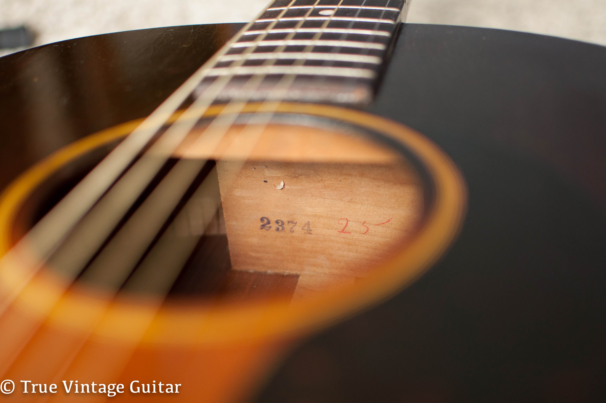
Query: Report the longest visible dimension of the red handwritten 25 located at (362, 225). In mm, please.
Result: 20mm.
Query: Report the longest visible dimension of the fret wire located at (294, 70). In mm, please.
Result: 57mm.
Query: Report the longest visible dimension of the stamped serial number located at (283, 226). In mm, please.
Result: 19mm.
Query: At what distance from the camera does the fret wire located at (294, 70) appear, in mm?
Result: 200mm.
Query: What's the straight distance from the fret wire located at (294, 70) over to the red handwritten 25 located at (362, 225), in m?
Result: 0.058m.
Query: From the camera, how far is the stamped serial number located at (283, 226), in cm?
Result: 21.8cm.
